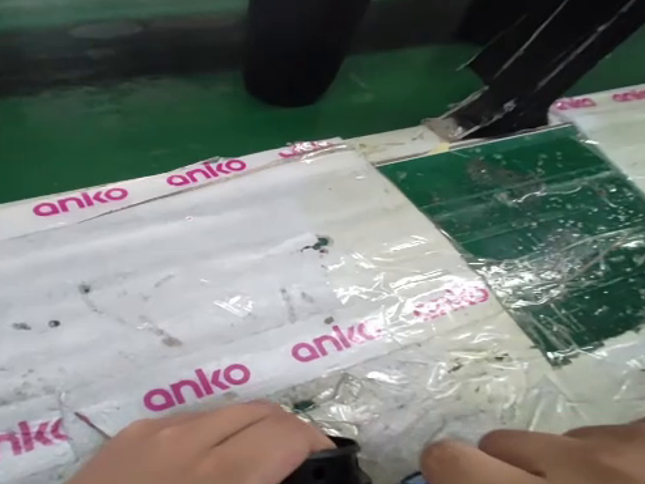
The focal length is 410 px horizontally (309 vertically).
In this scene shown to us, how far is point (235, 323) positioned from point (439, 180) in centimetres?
24.4

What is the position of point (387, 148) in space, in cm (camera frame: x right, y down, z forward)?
(5.1, -10.3, 39.0)

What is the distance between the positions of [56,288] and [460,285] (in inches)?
10.85

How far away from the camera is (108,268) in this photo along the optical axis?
9.28 inches

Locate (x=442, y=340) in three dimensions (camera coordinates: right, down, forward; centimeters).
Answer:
(7.9, 9.0, 28.8)

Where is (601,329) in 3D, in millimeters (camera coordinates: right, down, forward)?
(200, 89, 340)

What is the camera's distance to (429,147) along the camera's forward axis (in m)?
0.406

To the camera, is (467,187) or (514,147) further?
(514,147)

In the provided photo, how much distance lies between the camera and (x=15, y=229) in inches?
9.28

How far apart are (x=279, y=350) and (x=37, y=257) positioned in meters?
0.171

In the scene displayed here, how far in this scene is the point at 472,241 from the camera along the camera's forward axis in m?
0.353

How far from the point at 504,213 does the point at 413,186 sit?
0.080 m

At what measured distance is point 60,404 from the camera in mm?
187

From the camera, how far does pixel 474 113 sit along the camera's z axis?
412mm

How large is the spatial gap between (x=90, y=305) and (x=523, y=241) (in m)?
0.333

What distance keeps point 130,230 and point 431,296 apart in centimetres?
21.7

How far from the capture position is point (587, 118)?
0.492 meters

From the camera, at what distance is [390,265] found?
31.1 centimetres

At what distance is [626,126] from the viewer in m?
0.501
